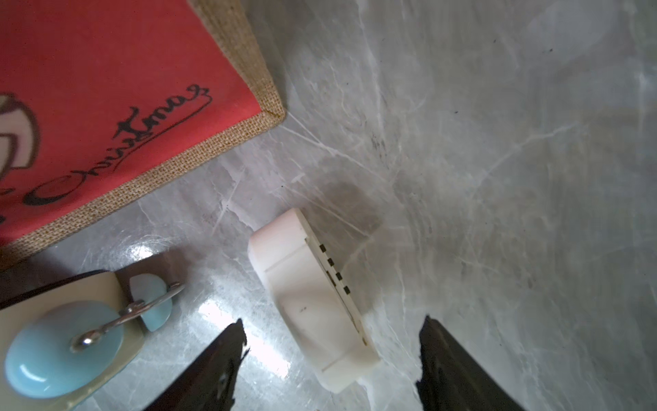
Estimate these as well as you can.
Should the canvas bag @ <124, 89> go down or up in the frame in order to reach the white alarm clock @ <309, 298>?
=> down
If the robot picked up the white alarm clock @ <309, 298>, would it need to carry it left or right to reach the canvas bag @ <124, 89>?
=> left
